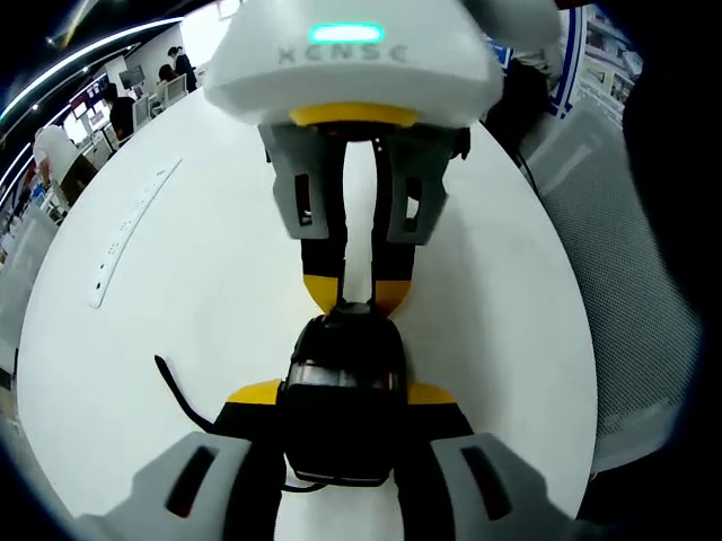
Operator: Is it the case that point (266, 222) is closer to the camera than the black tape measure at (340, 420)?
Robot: No.
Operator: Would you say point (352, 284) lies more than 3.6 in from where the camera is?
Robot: Yes.
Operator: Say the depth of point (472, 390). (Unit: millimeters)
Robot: Seen from the camera, point (472, 390) lies at a depth of 137 mm.
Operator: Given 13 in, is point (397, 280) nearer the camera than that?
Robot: Yes.
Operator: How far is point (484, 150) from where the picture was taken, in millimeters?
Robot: Seen from the camera, point (484, 150) lies at a depth of 301 mm.
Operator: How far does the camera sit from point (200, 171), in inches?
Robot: Along the camera's viewing axis, point (200, 171) is 11.2 in out.
